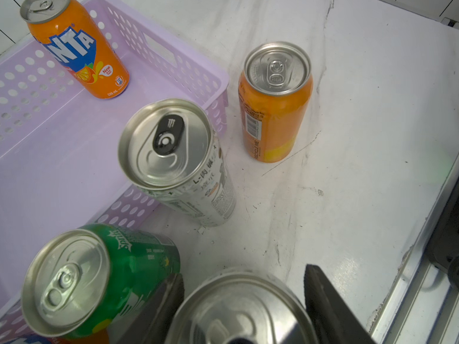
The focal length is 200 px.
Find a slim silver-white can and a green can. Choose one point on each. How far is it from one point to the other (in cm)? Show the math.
Slim silver-white can: at (170, 149), depth ~ 10.3 cm
Green can: at (97, 278), depth ~ 11.6 cm
Offset in the image plane ~ 8.4 cm
Depth offset = 11.6 - 10.3 = 1.3 cm
Distance = sqrt(offset in the image plane**2 + depth offset**2) = sqrt(8.4**2 + 1.3**2) = 8.5 cm
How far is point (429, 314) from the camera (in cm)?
18.5
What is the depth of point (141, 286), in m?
0.136
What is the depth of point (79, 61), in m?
0.243
